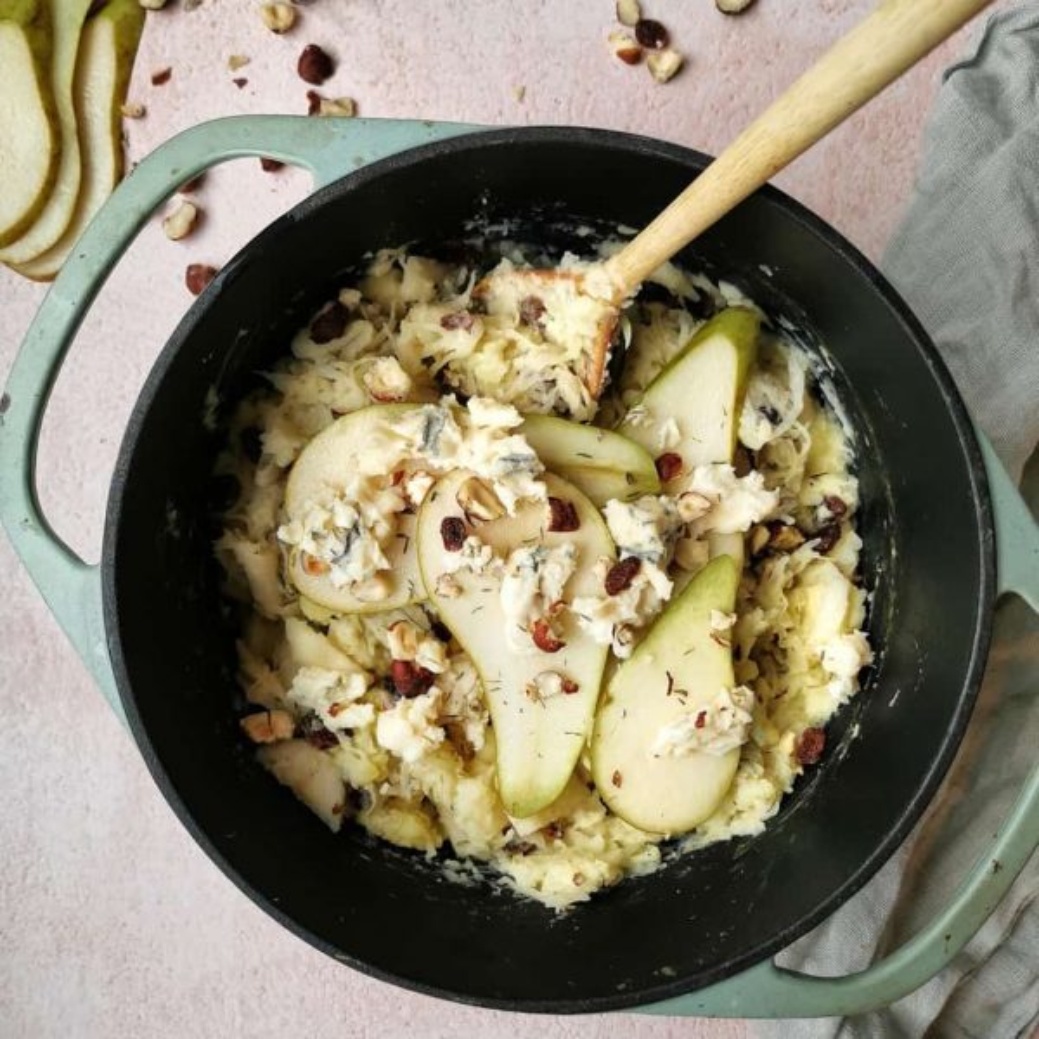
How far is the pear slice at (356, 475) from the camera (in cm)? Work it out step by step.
Endpoints: (358, 409), (358, 612)
Real span ≈ 5.7 cm
Apparent span = 612 - 409 = 203 px
Focal length ≈ 1450 px
Depth = focal length * real span / apparent span = 1450 * 5.7 / 203 = 40.7 cm
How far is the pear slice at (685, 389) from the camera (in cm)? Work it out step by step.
Endpoints: (757, 315), (652, 455)
Real span ≈ 5.0 cm
Apparent span = sqrt((757 - 652)^2 + (455 - 315)^2) = 175 px
Depth = focal length * real span / apparent span = 1450 * 5.0 / 175 = 41.4 cm
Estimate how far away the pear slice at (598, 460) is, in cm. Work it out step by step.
Endpoints: (529, 415), (639, 497)
Real span ≈ 3.9 cm
Apparent span = sqrt((639 - 529)^2 + (497 - 415)^2) = 137 px
Depth = focal length * real span / apparent span = 1450 * 3.9 / 137 = 41.3 cm
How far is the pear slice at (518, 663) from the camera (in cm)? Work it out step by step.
Endpoints: (445, 474), (561, 794)
Real span ≈ 9.5 cm
Apparent span = sqrt((561 - 445)^2 + (794 - 474)^2) = 340 px
Depth = focal length * real span / apparent span = 1450 * 9.5 / 340 = 40.5 cm
